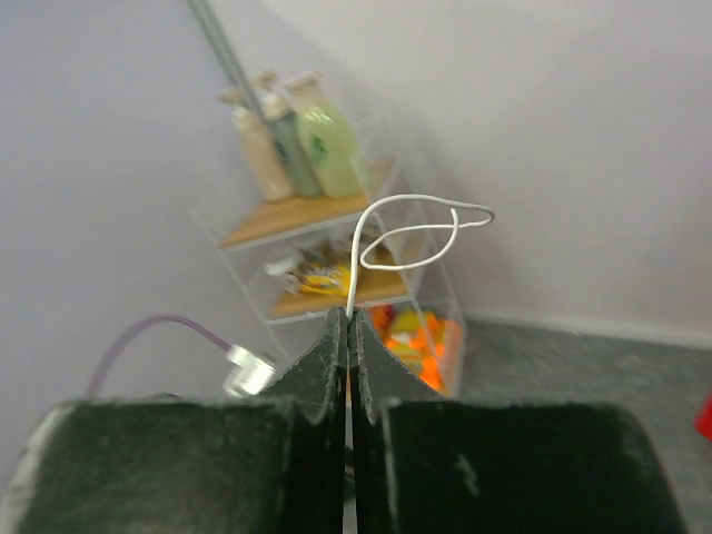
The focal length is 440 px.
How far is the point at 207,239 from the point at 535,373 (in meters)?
0.674

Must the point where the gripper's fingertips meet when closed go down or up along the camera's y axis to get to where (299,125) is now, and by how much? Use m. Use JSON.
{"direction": "up", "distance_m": 0.228}

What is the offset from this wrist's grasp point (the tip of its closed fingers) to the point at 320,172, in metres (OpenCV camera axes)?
(-0.048, -0.162, 0.514)

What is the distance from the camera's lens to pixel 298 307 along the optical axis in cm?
79.9

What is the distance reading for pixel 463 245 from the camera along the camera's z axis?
873 millimetres

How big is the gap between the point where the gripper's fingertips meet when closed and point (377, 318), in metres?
0.757

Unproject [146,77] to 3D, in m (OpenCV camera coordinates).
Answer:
(-0.373, -0.341, 0.772)

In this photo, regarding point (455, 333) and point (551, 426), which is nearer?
point (551, 426)

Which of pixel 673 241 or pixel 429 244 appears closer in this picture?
pixel 673 241

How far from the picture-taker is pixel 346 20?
71.8cm

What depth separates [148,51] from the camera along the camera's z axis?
0.774 metres

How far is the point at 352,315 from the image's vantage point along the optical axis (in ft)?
0.467

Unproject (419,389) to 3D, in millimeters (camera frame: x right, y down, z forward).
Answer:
(12, 23, 82)

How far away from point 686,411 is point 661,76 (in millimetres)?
458

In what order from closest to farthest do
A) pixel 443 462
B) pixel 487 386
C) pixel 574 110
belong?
pixel 443 462 → pixel 574 110 → pixel 487 386

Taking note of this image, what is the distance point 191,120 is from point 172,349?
445 mm

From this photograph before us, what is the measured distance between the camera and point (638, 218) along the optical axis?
649mm

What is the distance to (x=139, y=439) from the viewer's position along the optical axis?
32 millimetres

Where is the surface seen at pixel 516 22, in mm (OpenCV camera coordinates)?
(221, -332, 584)

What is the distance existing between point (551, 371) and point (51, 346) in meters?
0.829

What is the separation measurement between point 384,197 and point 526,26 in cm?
29.8

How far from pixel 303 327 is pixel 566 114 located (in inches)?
28.50

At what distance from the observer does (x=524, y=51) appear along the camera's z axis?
0.600 m

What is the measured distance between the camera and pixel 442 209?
33.10 inches

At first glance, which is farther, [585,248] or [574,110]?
[585,248]

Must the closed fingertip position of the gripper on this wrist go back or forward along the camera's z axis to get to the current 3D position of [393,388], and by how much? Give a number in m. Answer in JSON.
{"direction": "back", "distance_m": 0.067}

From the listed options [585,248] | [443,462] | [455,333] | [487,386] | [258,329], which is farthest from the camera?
[258,329]
